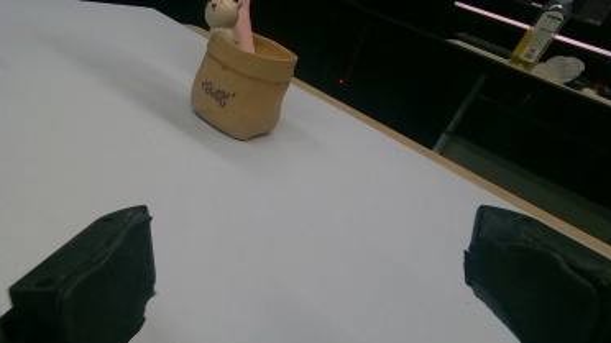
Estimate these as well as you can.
the holder - width: 3.0 in
closest to lens, the bottle or the pink handle: The pink handle
